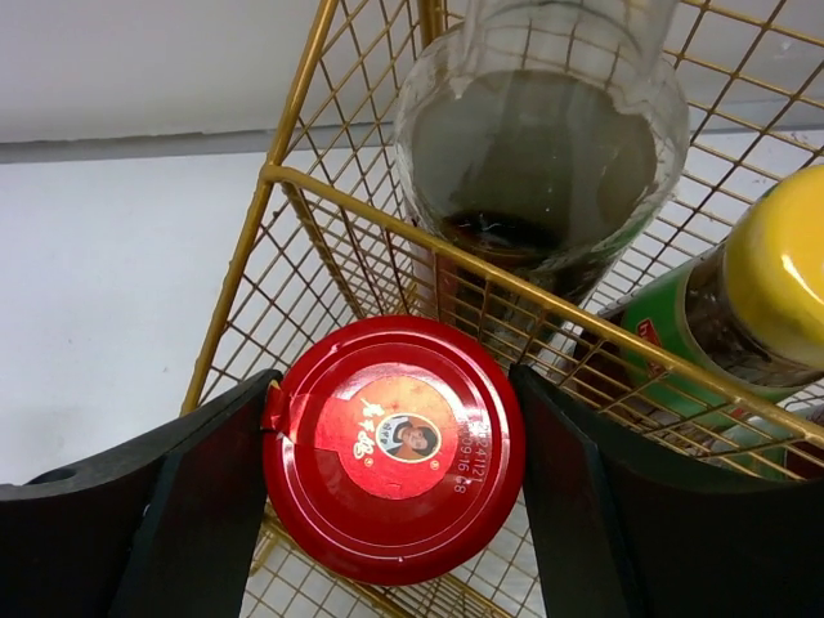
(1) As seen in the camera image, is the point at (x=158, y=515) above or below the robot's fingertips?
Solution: below
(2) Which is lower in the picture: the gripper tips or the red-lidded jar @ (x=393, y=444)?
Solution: the red-lidded jar @ (x=393, y=444)
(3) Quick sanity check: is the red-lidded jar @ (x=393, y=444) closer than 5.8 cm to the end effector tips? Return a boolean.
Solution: true
